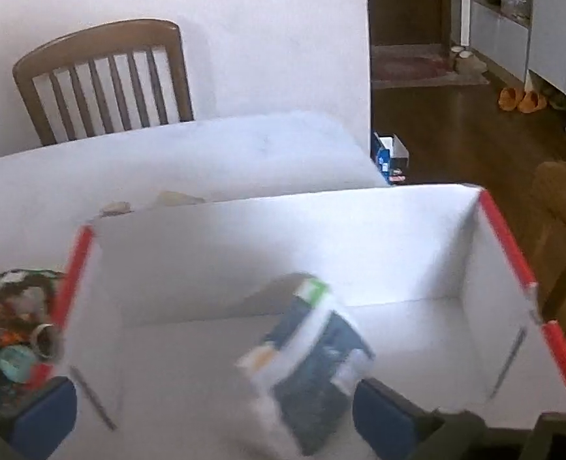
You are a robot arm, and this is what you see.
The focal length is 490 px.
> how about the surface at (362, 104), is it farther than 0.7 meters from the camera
Yes
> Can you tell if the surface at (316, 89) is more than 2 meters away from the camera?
No
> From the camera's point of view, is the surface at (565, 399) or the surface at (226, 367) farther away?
The surface at (226, 367)
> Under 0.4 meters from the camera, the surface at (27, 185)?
No
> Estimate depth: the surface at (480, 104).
2.33 meters
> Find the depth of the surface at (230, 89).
1.33 meters
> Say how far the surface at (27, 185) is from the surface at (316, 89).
0.98 meters
